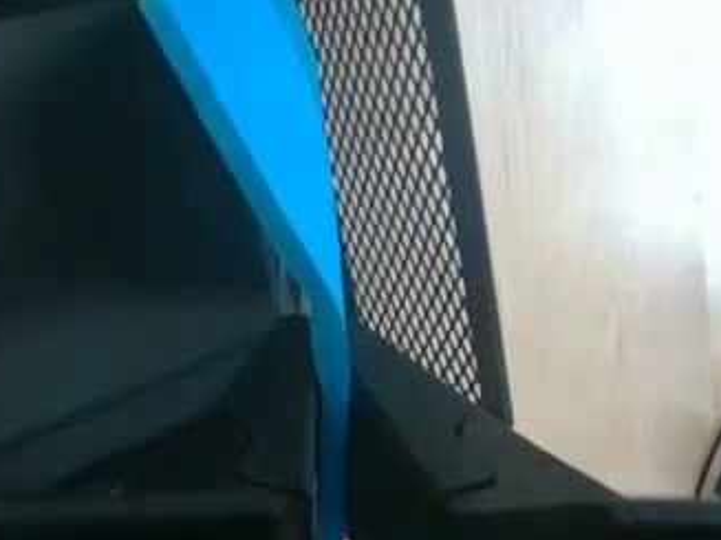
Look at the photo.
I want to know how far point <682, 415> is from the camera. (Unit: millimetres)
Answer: The camera is separated from point <682, 415> by 277 mm.
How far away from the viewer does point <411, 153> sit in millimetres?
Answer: The z-distance from the camera to point <411, 153> is 130 mm.
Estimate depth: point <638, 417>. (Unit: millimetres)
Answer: The photo places point <638, 417> at a depth of 260 mm.
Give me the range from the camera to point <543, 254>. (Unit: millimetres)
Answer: In this image, the depth of point <543, 254> is roughly 219 mm.
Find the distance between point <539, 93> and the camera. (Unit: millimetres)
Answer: In camera coordinates, point <539, 93> has a depth of 208 mm.
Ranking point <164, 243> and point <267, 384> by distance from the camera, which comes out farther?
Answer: Of point <164, 243> and point <267, 384>, the more remote from the camera is point <164, 243>.
